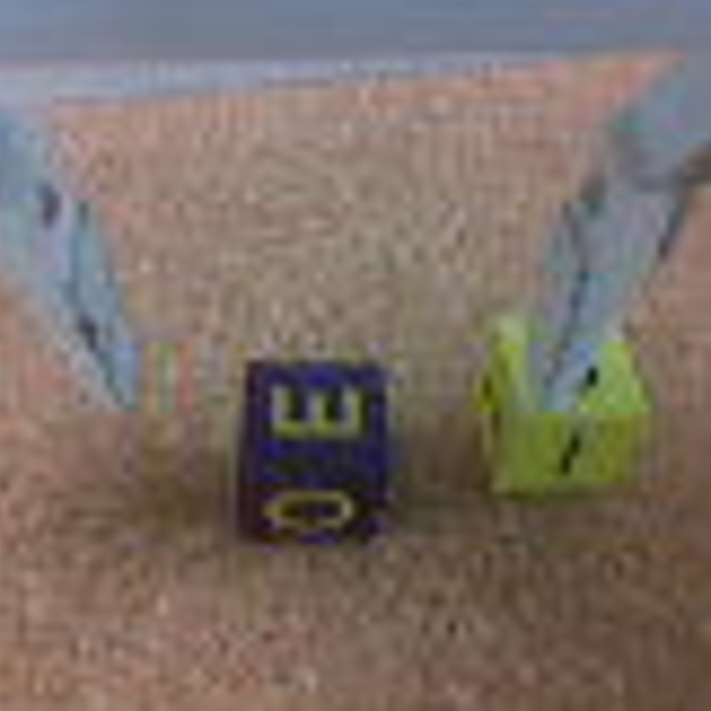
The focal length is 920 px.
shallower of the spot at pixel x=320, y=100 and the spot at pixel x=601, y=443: The spot at pixel x=601, y=443.
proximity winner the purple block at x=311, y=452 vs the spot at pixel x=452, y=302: The purple block at x=311, y=452.
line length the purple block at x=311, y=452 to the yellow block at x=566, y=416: 2.5 in.
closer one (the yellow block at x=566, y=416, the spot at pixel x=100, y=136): The yellow block at x=566, y=416.
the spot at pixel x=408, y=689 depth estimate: 8.5 in.
